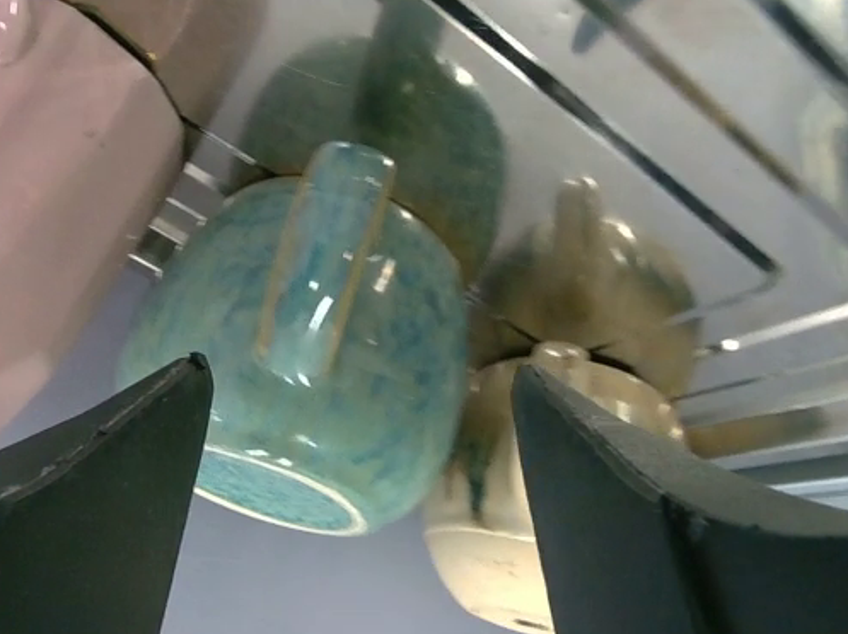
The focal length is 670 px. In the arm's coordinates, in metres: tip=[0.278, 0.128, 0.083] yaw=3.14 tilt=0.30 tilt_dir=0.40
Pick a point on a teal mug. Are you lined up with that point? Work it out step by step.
Teal mug: pixel (318, 295)
Going straight down, the gripper lands at: (436, 154)
Offset right in the image ≈ -0.013 m
Offset up in the image ≈ 0.008 m (measured parallel to the ground, though from here the point appears below the landing spot)
Image right, in the arm's axes = (cos(yaw), sin(yaw)) = (cos(3.14), sin(3.14)) = (-1.000, 0.002)
Image up, in the arm's axes = (-sin(yaw), cos(yaw)) = (-0.002, -1.000)
Move = offset right × image right + offset up × image up = -0.013 × (-1.000, 0.002) + 0.008 × (-0.002, -1.000) = (0.013, -0.008) m
Goal = tip + move = (0.278, 0.128) + (0.013, -0.008) = (0.291, 0.120) m
Distance to move = √(0.013² + (-0.008)²) = 0.015 m
Lined up (within 0.02 m)? 0.015 < 0.02, so yes
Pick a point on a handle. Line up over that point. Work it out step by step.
Handle: pixel (340, 205)
Going straight down, the gripper lands at: (436, 154)
Offset right in the image ≈ -0.012 m
Offset up in the image ≈ 0.022 m (measured parallel to the ground, though from here the point appears below the landing spot)
Image right, in the arm's axes = (cos(yaw), sin(yaw)) = (cos(3.14), sin(3.14)) = (-1.000, 0.002)
Image up, in the arm's axes = (-sin(yaw), cos(yaw)) = (-0.002, -1.000)
Move = offset right × image right + offset up × image up = -0.012 × (-1.000, 0.002) + 0.022 × (-0.002, -1.000) = (0.012, -0.022) m
Goal = tip + move = (0.278, 0.128) + (0.012, -0.022) = (0.290, 0.106) m
Distance to move = √(0.012² + (-0.022)²) = 0.025 m
Lined up to begin with (within 0.02 m)? 0.025 ≥ 0.02, so no
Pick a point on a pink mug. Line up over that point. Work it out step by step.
Pink mug: pixel (11, 147)
Going straight down, the gripper lands at: (436, 154)
Offset right in the image ≈ -0.091 m
Offset up in the image ≈ 0.025 m
Image right, in the arm's axes = (cos(yaw), sin(yaw)) = (cos(3.14), sin(3.14)) = (-1.000, 0.002)
Image up, in the arm's axes = (-sin(yaw), cos(yaw)) = (-0.002, -1.000)
Move = offset right × image right + offset up × image up = -0.091 × (-1.000, 0.002) + 0.025 × (-0.002, -1.000) = (0.091, -0.025) m
Goal = tip + move = (0.278, 0.128) + (0.091, -0.025) = (0.369, 0.103) m
Distance to move = √(0.091² + (-0.025)²) = 0.094 m
Lined up to begin with (within 0.02 m)? 0.094 ≥ 0.02, so no
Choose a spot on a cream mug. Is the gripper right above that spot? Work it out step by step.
Cream mug: pixel (480, 534)
Going straight down, the gripper lands at: (436, 154)
Offset right in the image ≈ 0.039 m
Offset up in the image ≈ -0.097 m
Image right, in the arm's axes = (cos(yaw), sin(yaw)) = (cos(3.14), sin(3.14)) = (-1.000, 0.002)
Image up, in the arm's axes = (-sin(yaw), cos(yaw)) = (-0.002, -1.000)
Move = offset right × image right + offset up × image up = 0.039 × (-1.000, 0.002) + (-0.097) × (-0.002, -1.000) = (-0.039, 0.097) m
Goal = tip + move = (0.278, 0.128) + (-0.039, 0.097) = (0.239, 0.225) m
Distance to move = √((-0.039)² + 0.097²) = 0.105 m
Lined up (within 0.02 m)? 0.105 ≥ 0.02, so no
